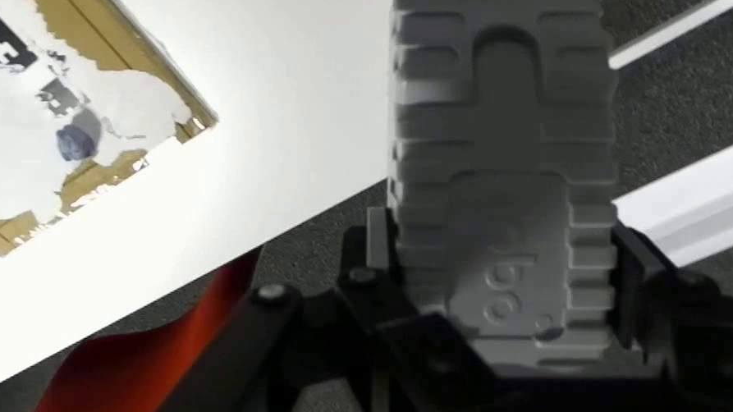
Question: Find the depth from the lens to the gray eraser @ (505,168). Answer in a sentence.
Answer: The depth is 0.137 meters.

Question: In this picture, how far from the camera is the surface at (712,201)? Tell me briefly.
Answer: 0.560 meters, roughly.

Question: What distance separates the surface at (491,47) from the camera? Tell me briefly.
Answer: Approximately 0.138 meters.

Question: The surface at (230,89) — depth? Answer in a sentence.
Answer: Its depth is about 0.464 meters.

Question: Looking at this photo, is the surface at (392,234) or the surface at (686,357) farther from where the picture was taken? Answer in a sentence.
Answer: The surface at (392,234) is deeper.

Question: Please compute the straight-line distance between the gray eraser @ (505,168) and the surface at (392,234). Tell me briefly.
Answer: About 0.035 meters apart.

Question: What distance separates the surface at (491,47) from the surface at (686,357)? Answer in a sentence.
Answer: The distance is about 0.082 meters.

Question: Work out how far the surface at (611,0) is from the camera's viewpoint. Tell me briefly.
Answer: Estimated at 1.091 meters.

